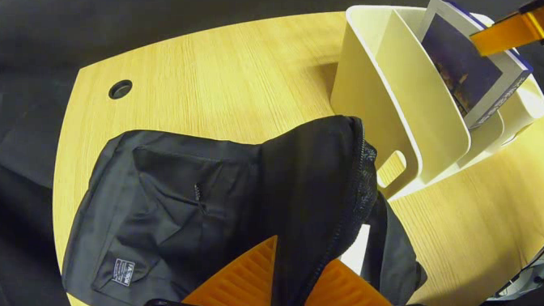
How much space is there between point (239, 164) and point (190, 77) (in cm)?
22.5

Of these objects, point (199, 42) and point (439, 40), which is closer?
point (439, 40)

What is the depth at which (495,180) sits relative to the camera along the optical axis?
344 millimetres

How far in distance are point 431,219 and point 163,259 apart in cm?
36.7

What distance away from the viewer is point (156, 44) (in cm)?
46.2

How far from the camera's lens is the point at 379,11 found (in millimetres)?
271

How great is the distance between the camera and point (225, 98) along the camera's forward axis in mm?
403

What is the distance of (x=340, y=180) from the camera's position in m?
0.119

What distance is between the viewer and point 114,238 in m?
0.257

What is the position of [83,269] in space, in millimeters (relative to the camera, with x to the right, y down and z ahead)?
(-229, 162, 222)

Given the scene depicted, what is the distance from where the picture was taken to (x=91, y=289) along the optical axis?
0.212m

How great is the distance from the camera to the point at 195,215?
285mm

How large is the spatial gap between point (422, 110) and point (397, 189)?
129mm

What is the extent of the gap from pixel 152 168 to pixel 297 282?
262 mm

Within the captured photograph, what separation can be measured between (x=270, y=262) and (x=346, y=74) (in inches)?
11.66

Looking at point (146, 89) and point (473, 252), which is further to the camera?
point (146, 89)

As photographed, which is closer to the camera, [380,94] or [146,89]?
[380,94]

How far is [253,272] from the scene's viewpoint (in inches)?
4.14

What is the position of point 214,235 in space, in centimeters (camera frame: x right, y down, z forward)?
(-6.6, 10.6, 27.6)

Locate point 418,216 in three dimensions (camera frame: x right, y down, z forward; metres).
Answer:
(0.211, 0.108, 0.325)

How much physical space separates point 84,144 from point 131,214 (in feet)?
0.673
